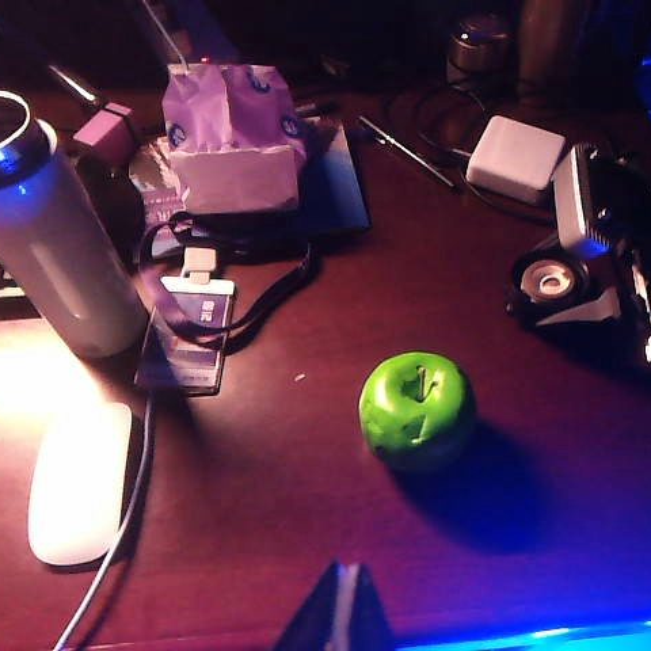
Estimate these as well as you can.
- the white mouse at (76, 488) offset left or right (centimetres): left: 21
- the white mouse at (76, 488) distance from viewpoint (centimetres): 41
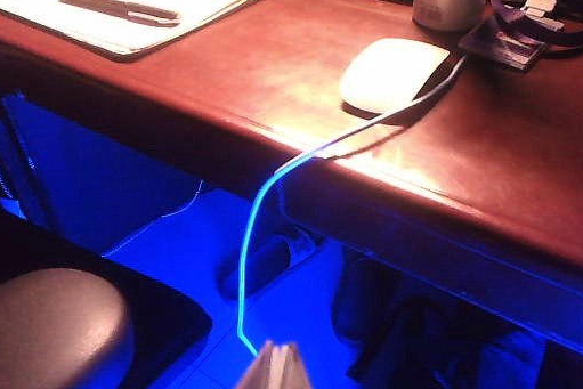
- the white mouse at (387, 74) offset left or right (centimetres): right: 5
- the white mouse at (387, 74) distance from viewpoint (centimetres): 38
